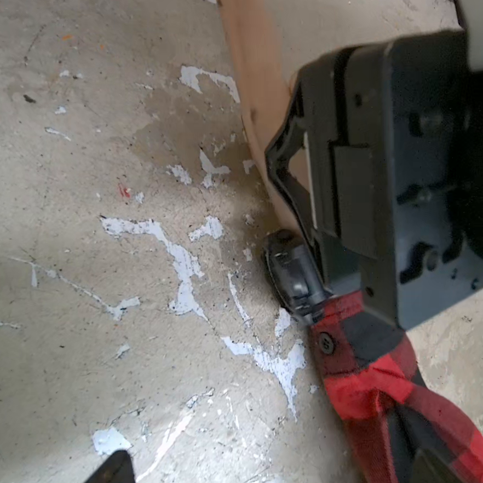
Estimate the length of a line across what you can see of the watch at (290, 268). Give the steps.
Real span ≈ 5.3 cm
Opposite edges: (273, 232), (311, 313)
Span in the image = √((311 − 273)² + (313 − 232)²) = 89 px
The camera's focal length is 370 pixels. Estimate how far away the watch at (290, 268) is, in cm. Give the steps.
Depth = focal length × real span / span in the image = 370 × 5.3 / 89 = 22.0 cm
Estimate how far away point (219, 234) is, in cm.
22.8
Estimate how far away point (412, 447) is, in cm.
22.4
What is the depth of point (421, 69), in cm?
8.2
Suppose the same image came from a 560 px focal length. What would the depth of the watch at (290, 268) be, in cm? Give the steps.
Depth = focal length × real span / span in the image = 560 × 5.3 / 89 = 33.3 cm
